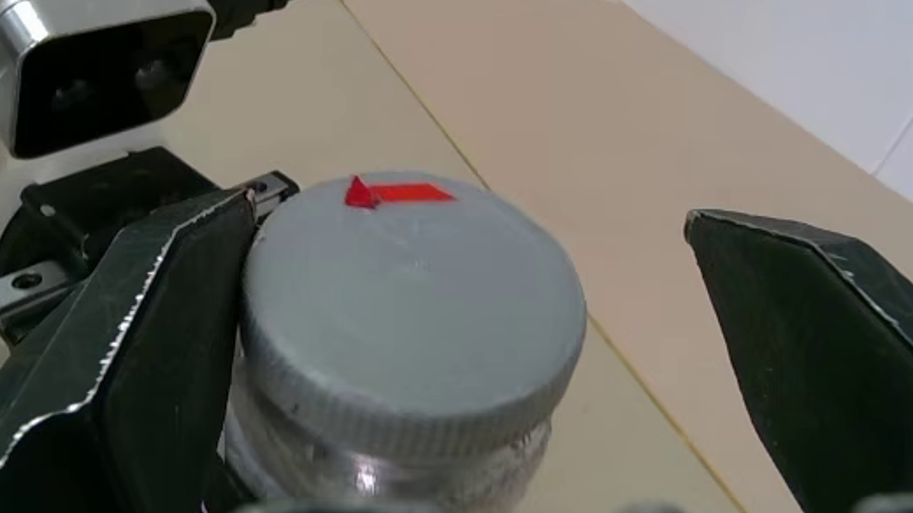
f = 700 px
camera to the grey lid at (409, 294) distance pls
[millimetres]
The camera is 86 millimetres from the grey lid at (409, 294).
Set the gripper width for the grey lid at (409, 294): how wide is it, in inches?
I'd put it at 1.7 inches.
